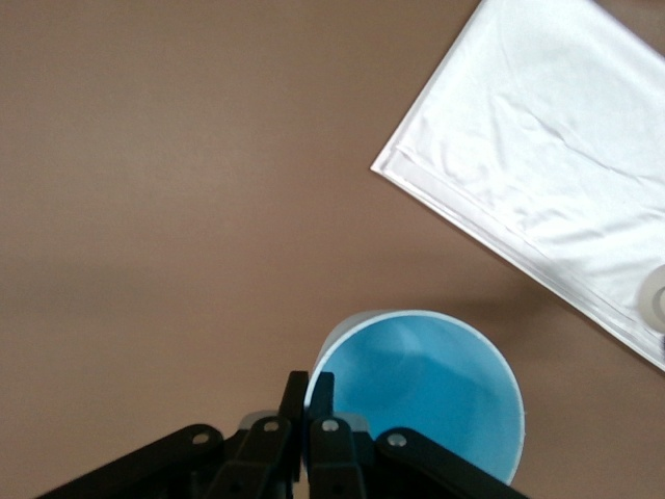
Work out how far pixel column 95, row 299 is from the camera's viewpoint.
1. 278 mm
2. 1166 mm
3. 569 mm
3.
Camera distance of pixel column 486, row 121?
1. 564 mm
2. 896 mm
1.
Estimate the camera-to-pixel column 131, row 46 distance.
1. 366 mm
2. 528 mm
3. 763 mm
2.
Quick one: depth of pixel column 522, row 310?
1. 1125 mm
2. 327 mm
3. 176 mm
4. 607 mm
4.
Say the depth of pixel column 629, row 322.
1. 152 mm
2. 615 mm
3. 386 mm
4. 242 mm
2.
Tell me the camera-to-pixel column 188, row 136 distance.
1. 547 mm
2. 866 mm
1.
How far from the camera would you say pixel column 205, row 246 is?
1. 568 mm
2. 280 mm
1.
